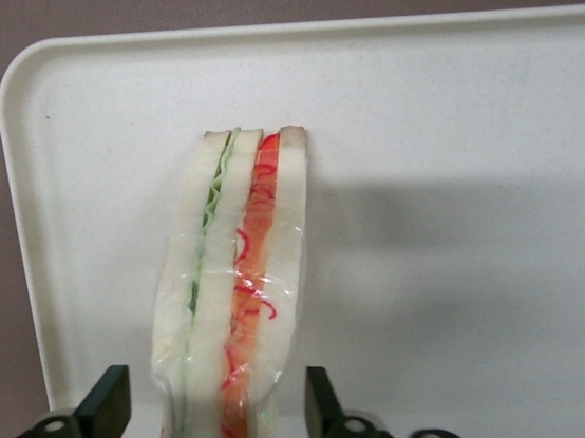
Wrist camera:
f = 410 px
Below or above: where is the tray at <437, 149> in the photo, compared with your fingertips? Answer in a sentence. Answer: The tray at <437, 149> appears above the fingertips in the photo.
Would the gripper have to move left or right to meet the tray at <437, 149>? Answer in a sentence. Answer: The tray at <437, 149> is positioned to the gripper's right.
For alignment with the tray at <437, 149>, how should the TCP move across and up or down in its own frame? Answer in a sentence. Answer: The alignment correction needed for the tray at <437, 149> in the gripper frame is 9.4 cm to the right and 9.2 cm up.
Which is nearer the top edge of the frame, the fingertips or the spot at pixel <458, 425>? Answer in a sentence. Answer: The fingertips are nearer the top of the frame than the spot at pixel <458, 425>.
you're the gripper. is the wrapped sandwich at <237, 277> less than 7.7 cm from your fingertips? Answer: yes
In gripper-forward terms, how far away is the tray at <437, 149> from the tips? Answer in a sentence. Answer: Counting only the direction the gripper points, the tray at <437, 149> is ahead of the jaw tips by 2.9 cm.
